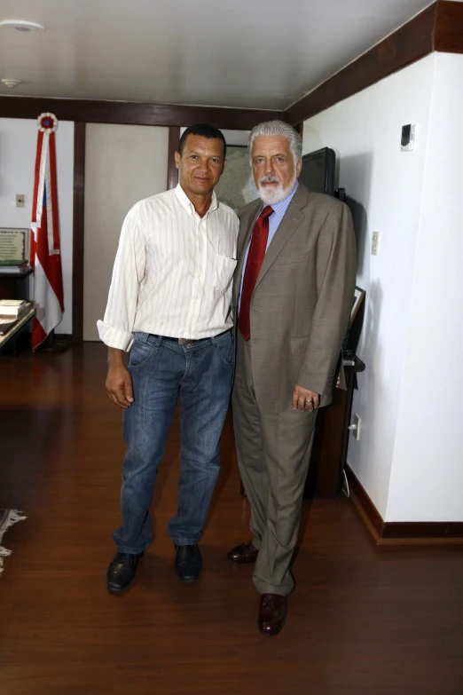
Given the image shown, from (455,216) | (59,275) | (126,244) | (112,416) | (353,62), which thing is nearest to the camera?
(126,244)

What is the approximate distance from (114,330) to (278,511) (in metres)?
0.83

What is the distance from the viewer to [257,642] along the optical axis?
7.14 feet

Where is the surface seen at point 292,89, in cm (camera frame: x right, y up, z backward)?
(42, 179, -459)

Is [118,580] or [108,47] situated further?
[108,47]

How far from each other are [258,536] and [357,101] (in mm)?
2293

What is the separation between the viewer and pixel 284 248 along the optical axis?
2156 mm

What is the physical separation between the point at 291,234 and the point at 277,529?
3.29 ft

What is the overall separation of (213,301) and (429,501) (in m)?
1.37

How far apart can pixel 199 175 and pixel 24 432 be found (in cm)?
236

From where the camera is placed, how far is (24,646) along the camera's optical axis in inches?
82.6

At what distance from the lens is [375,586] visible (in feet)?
8.34

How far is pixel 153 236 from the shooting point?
219cm

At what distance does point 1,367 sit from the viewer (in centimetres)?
532

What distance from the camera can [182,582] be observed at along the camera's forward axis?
8.16ft

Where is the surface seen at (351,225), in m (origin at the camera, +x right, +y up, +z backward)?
(0.39, 0.39, -2.14)

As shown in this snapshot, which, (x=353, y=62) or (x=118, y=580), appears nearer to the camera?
(x=118, y=580)

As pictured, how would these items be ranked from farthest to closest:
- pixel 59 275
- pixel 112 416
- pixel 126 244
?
pixel 59 275, pixel 112 416, pixel 126 244

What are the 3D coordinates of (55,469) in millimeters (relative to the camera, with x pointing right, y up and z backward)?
(-914, -636, -3447)

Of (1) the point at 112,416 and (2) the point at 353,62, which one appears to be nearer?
(2) the point at 353,62

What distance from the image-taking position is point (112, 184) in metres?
6.21

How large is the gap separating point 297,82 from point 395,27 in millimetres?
1559

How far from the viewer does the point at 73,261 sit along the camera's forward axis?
6289 mm
